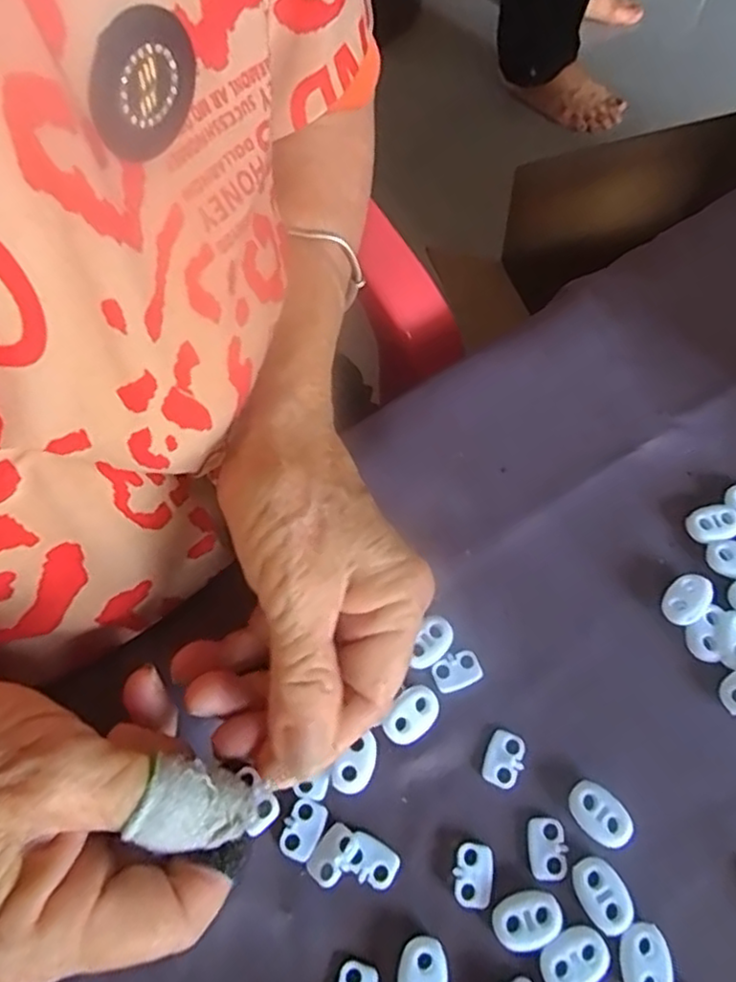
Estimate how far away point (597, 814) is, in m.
0.229
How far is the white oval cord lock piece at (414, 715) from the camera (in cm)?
24.6
